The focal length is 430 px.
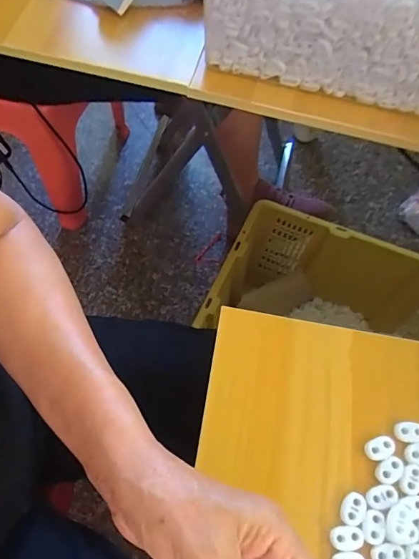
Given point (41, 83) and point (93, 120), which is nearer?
point (41, 83)

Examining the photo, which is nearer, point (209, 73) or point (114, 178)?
point (209, 73)

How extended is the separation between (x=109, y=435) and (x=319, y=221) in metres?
0.630

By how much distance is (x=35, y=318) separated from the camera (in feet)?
0.930

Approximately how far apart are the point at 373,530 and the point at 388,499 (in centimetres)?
2.4

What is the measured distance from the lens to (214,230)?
3.430 ft

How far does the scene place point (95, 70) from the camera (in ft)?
1.624

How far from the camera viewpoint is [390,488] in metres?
0.306

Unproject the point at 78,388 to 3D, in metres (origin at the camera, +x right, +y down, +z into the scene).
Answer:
(-0.084, 0.070, 0.253)

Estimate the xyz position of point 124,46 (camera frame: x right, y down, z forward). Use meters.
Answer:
(-0.109, -0.273, 0.538)

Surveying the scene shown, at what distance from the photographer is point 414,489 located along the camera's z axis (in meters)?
0.307

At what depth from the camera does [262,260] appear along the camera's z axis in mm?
915

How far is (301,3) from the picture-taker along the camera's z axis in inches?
16.60

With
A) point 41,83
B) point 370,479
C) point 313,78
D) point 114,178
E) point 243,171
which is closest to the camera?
point 370,479

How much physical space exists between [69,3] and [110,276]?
551 mm

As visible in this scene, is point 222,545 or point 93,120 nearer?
point 222,545

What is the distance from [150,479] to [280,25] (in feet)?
1.386

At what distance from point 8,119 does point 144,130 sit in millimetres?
468

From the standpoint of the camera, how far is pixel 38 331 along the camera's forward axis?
0.918 feet

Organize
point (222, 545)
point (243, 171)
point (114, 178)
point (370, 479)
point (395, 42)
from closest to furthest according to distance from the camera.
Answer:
1. point (222, 545)
2. point (370, 479)
3. point (395, 42)
4. point (243, 171)
5. point (114, 178)

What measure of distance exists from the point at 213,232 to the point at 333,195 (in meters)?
0.323

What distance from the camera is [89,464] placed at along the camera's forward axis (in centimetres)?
24.4

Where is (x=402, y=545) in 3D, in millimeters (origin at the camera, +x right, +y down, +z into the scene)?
(129, 183, 288)
